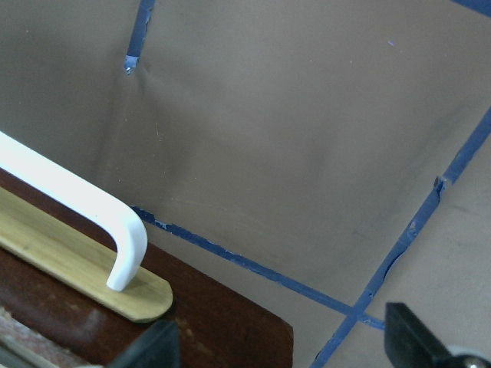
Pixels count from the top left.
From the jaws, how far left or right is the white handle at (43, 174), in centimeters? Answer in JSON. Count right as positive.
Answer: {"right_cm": -9.7}
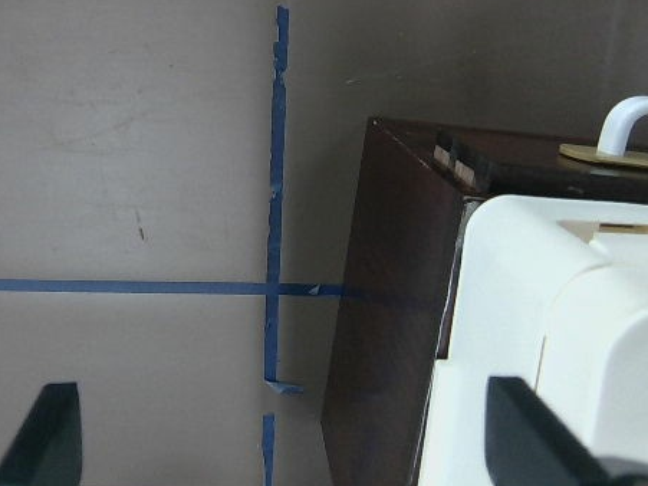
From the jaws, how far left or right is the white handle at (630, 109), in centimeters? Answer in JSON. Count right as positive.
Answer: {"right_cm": 19.4}
